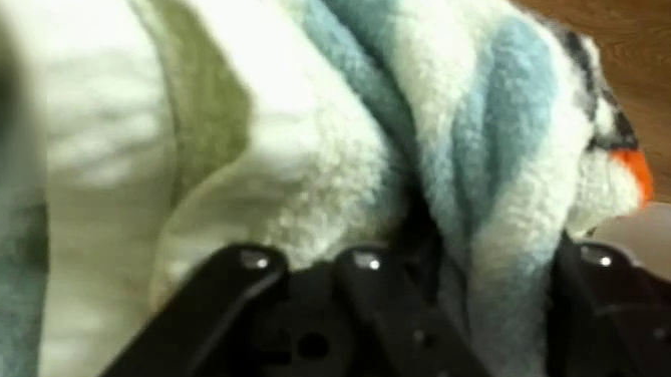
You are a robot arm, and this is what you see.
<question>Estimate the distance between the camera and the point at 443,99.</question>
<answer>14.0 centimeters</answer>
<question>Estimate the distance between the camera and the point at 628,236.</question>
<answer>100.5 centimeters</answer>
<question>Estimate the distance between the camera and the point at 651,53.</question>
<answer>112.8 centimeters</answer>
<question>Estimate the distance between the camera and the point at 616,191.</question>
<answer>15.5 centimeters</answer>
